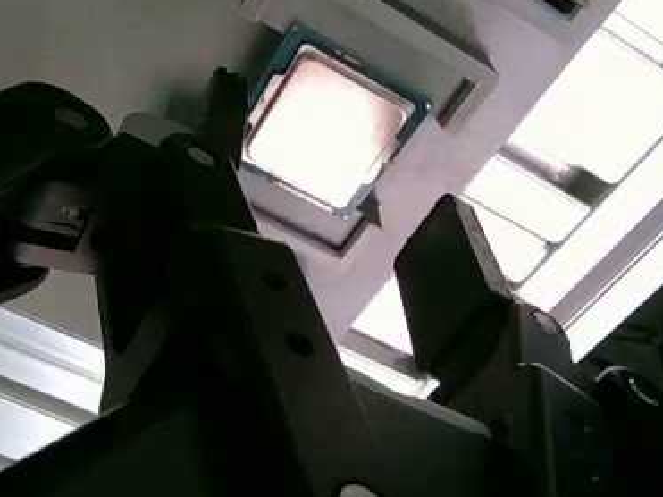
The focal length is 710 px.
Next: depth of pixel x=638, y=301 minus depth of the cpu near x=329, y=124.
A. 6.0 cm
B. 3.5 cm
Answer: A
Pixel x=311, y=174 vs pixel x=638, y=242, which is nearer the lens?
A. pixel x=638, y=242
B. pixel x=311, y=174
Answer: B
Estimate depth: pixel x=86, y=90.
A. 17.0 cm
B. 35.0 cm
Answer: A
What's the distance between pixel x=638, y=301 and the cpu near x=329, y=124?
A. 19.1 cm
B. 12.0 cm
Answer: B
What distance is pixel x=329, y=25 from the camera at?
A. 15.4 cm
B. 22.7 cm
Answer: A
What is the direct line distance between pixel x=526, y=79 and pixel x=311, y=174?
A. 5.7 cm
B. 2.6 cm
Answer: A
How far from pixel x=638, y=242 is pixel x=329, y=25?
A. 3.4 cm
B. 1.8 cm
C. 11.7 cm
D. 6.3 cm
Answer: C
